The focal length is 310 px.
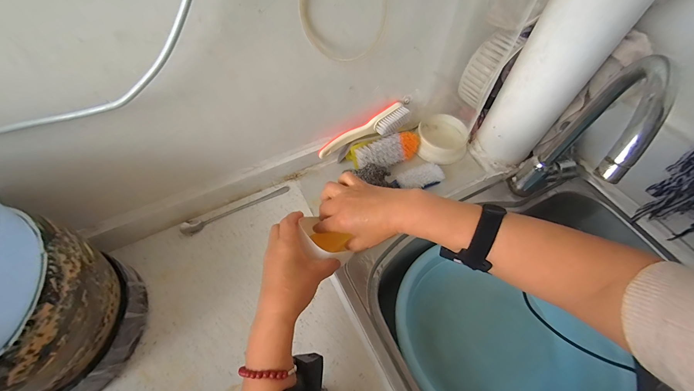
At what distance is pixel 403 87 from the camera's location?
59.1 cm

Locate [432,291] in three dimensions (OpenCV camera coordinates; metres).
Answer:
(0.175, 0.196, 0.623)

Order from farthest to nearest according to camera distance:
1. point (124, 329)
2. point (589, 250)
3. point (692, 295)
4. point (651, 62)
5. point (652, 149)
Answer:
point (652, 149) → point (124, 329) → point (651, 62) → point (589, 250) → point (692, 295)

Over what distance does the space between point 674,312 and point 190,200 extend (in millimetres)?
602

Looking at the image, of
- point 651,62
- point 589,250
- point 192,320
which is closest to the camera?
point 589,250

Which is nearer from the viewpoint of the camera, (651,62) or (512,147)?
(651,62)

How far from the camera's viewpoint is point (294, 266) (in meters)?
0.34

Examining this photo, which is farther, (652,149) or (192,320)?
(652,149)

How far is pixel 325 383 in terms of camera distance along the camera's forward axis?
1.390ft

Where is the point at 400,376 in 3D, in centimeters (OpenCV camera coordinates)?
(7.5, 25.3, 42.6)

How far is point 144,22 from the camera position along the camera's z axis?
0.32 meters

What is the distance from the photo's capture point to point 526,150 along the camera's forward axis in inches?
22.91

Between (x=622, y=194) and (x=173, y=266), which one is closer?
(x=173, y=266)

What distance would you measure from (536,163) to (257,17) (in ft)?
1.62

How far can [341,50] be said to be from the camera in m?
0.45

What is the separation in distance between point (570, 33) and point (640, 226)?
0.40 meters

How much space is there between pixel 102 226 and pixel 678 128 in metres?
0.92

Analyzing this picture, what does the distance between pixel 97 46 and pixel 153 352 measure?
40.0 centimetres

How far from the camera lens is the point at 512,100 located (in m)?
0.51

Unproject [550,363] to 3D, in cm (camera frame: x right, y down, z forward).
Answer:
(36.3, 30.0, 54.4)

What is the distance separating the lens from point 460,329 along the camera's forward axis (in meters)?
0.60

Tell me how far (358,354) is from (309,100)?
39.9cm

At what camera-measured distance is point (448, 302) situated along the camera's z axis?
2.020 feet
